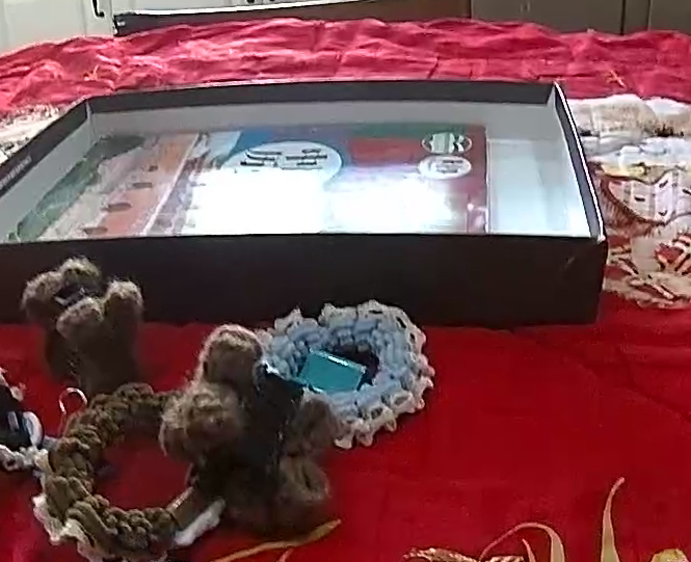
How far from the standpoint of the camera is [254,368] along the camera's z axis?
9.20 inches

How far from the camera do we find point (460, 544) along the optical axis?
21.6cm

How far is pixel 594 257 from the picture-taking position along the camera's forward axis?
0.290m

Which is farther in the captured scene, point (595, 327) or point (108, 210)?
point (108, 210)

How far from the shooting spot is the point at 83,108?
1.692ft

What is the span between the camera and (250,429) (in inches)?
8.90

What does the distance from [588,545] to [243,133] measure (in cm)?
37.0

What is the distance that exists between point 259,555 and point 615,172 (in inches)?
12.70

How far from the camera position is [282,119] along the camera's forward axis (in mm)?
507

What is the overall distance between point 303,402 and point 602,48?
56.5 cm

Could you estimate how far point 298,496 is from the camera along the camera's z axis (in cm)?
21.7

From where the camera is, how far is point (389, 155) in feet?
1.505

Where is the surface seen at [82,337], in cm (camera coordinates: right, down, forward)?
(-9.8, 1.9, 27.7)

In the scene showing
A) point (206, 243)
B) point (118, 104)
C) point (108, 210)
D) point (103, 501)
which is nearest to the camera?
point (103, 501)

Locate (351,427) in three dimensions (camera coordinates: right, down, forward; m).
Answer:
(0.002, 0.049, 0.260)

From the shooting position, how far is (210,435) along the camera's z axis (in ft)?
0.708

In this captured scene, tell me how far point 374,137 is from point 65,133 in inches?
8.14

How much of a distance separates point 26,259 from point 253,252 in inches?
4.23

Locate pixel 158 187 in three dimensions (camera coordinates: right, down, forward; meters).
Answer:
(-0.111, -0.057, 0.448)

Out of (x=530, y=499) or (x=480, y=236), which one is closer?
(x=530, y=499)

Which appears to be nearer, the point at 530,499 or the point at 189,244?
the point at 530,499

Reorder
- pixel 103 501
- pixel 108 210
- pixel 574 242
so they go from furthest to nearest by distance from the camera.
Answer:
pixel 108 210 > pixel 574 242 > pixel 103 501

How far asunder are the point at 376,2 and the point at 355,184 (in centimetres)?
56.5
